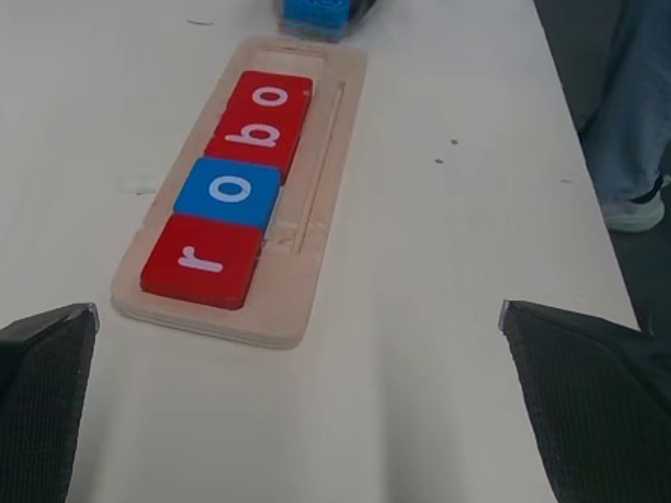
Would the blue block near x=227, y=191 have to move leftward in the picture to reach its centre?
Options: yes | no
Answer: no
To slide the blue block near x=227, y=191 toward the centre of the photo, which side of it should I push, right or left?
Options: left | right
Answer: left
